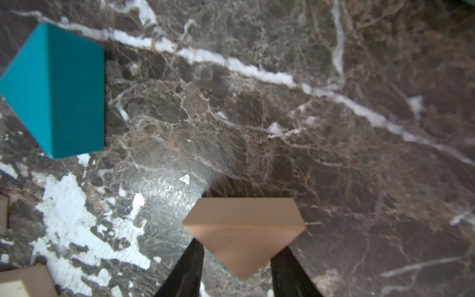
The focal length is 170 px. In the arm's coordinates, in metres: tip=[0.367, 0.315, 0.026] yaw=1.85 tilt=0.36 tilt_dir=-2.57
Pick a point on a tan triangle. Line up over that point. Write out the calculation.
Tan triangle: at (245, 229)
Going straight down, the gripper lands at: (236, 244)
Offset right in the picture ≈ 0.006 m
Offset up in the picture ≈ 0.018 m
Picture right, in the arm's axes = (cos(yaw), sin(yaw)) = (cos(1.85), sin(1.85)) = (-0.276, 0.961)
Picture up, in the arm's axes = (-sin(yaw), cos(yaw)) = (-0.961, -0.276)
Move = offset right × picture right + offset up × picture up = 0.006 × (-0.276, 0.961) + 0.018 × (-0.961, -0.276) = (-0.019, 0.001) m
Target = tip + move = (0.367, 0.315) + (-0.019, 0.001) = (0.348, 0.316) m
Length of the move = √((-0.019)² + 0.001²) = 0.019 m
Lined up before the move (within 0.02 m)? 0.019 < 0.02, so yes
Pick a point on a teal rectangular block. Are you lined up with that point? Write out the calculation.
Teal rectangular block: at (52, 81)
Going straight down, the gripper lands at: (236, 244)
Offset right in the picture ≈ -0.084 m
Offset up in the picture ≈ 0.080 m
Picture right, in the arm's axes = (cos(yaw), sin(yaw)) = (cos(1.85), sin(1.85)) = (-0.276, 0.961)
Picture up, in the arm's axes = (-sin(yaw), cos(yaw)) = (-0.961, -0.276)
Move = offset right × picture right + offset up × picture up = -0.084 × (-0.276, 0.961) + 0.080 × (-0.961, -0.276) = (-0.054, -0.103) m
Target = tip + move = (0.367, 0.315) + (-0.054, -0.103) = (0.313, 0.212) m
Length of the move = √((-0.054)² + (-0.103)²) = 0.116 m
Lined up (within 0.02 m)? 0.116 ≥ 0.02, so no
